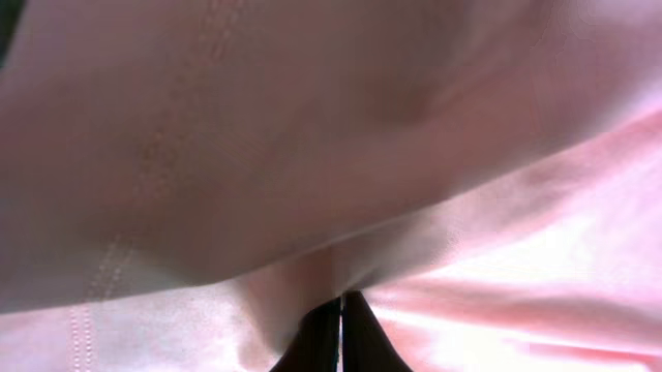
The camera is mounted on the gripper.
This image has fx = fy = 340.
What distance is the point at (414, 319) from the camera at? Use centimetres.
10.4 cm

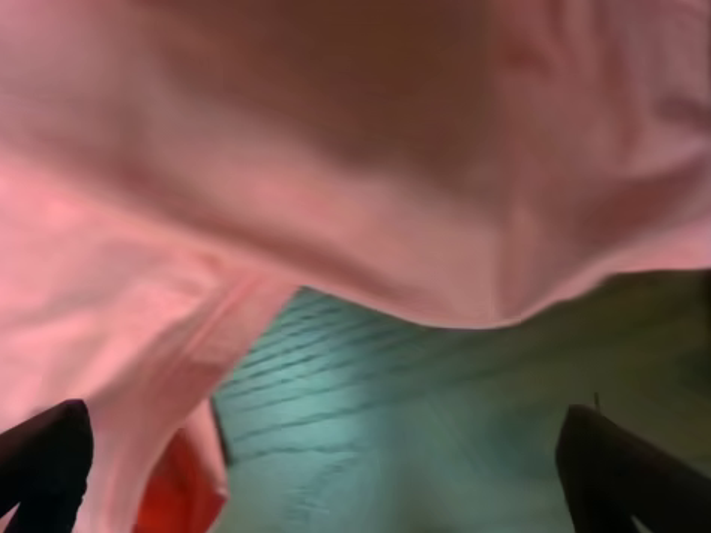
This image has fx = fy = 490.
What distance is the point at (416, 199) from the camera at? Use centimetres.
16.0 cm

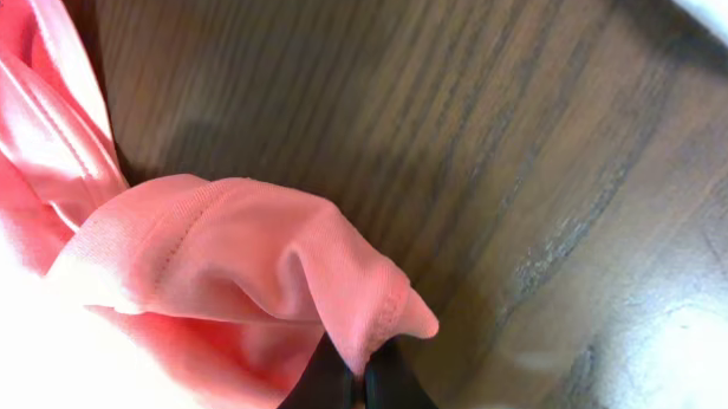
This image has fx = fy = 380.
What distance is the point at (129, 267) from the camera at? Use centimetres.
9.6 cm

